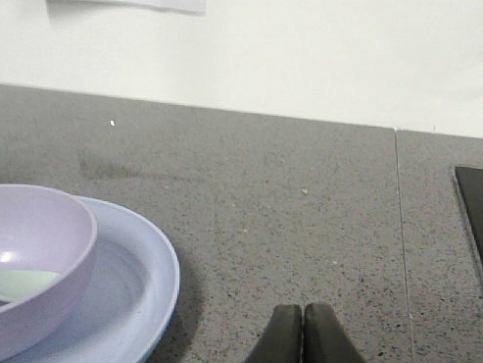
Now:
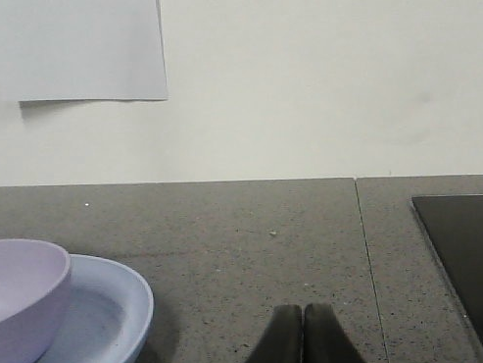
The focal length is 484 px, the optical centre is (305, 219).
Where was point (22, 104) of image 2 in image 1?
[48, 0]
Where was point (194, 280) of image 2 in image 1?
[220, 238]
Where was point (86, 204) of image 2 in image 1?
[112, 123]
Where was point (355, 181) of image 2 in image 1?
[395, 133]
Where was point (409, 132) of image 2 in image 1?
[462, 88]
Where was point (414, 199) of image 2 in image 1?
[458, 169]
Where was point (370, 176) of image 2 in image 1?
[412, 129]
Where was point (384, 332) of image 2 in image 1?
[412, 335]
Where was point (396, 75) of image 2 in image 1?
[461, 21]
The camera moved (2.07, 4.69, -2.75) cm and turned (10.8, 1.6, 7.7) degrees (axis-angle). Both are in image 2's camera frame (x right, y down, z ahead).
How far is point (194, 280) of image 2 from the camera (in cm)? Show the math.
In image 1: (220, 238)
Lens distortion: small
Without the rotation = (220, 238) rotated by (-10.8, -1.6, -7.7) degrees = (213, 344)
Parallax in y = 344 − 280 = 64 px
Pixels from centre = 344 − 219 = 125 px
Depth = (focal length × move down − pixels from centre × move ahead) ÷ parallax = (484 × 4.69 − 125 × (-2.75)) ÷ 64 = (2269.96 − (-343.75)) ÷ 64 = 2613.71 ÷ 64 = 40.8 cm
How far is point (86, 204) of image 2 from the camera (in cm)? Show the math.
In image 1: (112, 123)
Lens distortion: small
Without the rotation = (112, 123) rotated by (-10.8, -1.6, -7.7) degrees = (94, 242)
Parallax in y = 242 − 204 = 38 px
Pixels from centre = 242 − 219 = 23 px
Depth = (focal length × move down − pixels from centre × move ahead) ÷ parallax = (484 × 4.69 − 23 × (-2.75)) ÷ 38 = (2269.96 − (-63.25)) ÷ 38 = 2333.21 ÷ 38 = 61.4 cm
